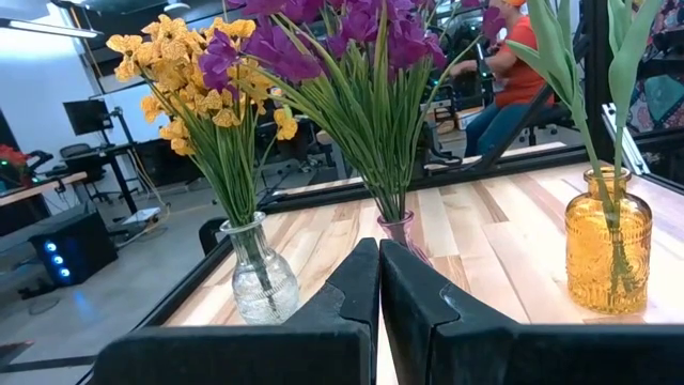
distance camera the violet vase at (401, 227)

0.360 m

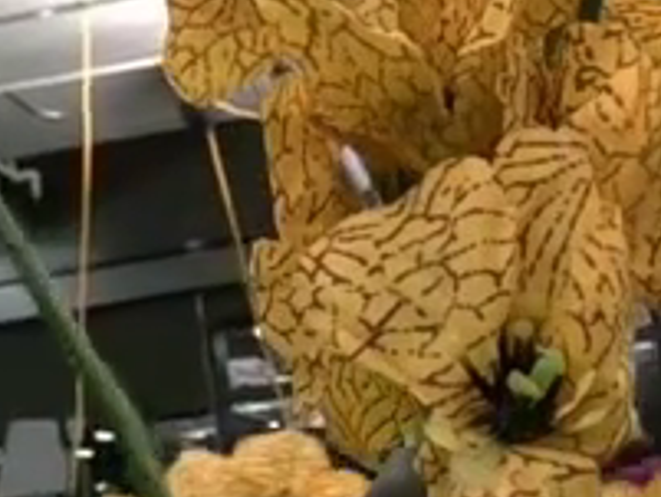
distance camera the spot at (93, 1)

3.958 m

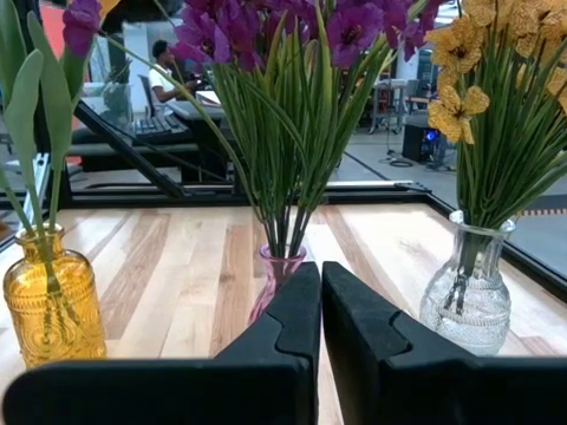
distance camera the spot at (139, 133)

1.026 m

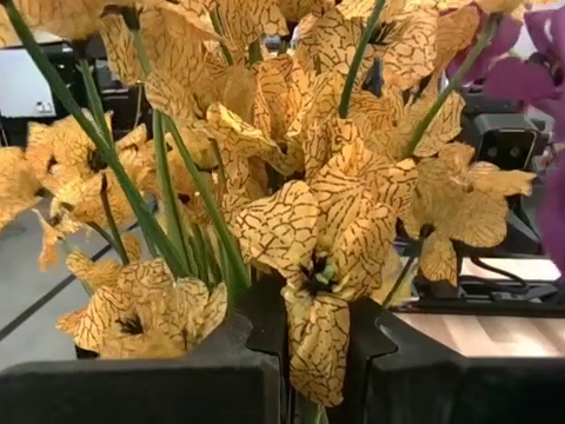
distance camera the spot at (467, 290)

0.557 m

